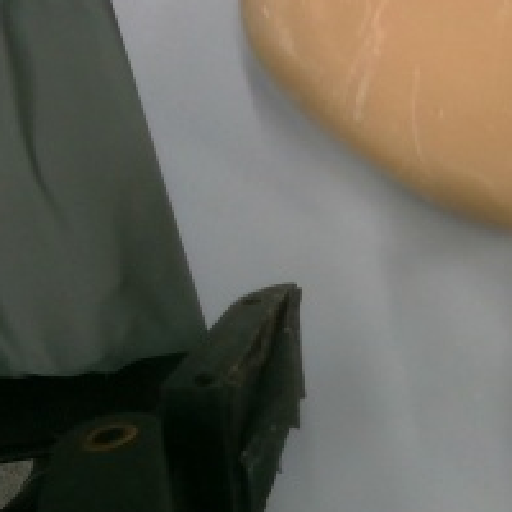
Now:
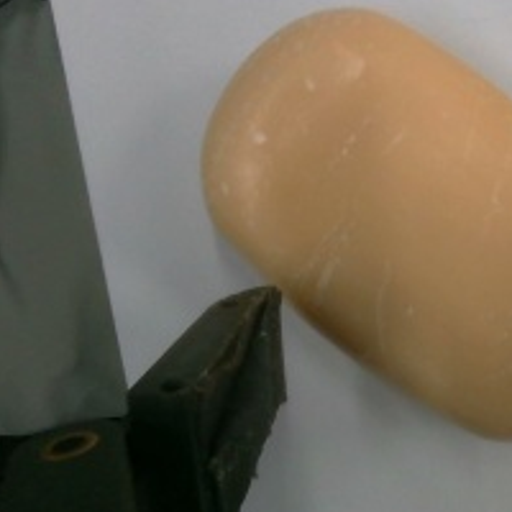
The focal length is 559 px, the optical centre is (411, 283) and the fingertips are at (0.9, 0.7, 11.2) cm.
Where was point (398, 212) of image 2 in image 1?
[423, 18]
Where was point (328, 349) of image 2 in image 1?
[363, 175]
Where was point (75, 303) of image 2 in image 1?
[114, 210]
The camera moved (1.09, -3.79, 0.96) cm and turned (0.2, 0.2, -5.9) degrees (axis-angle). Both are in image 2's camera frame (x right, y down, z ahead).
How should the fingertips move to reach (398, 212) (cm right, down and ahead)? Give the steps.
Same point in image 1: (423, 18)
Lens distortion: small
Without the rotation = (423, 18) rotated by (-0.2, -0.2, 5.9) degrees = (448, 23)
Parallax in y = 23 - 212 = -189 px
Pixels from centre = 23 - 283 = -260 px
Depth = (focal length · move down - pixels from centre · move ahead) / parallax = (559 · (-3.79) - (-260) · 0.96) / (-189) = (-2118.61 - (-249.6)) / (-189) = -1869.01 / (-189) = 9.9 cm
Right of the camera = (x - centre x) · depth / focal length = (398 - 411) · 9.9 / 559 = -0.2 cm
Down from the camera = (y - centre y) · depth / focal length = (212 - 283) · 9.9 / 559 = -1.3 cm
From the fingertips = (right, down, depth) - fingertips = (-0.2, -1.3, 9.9) - (0.9, 0.7, 11.2) = (-1.1, -2.0, -1.3) cm
Would closing now pinch that exact spot? no
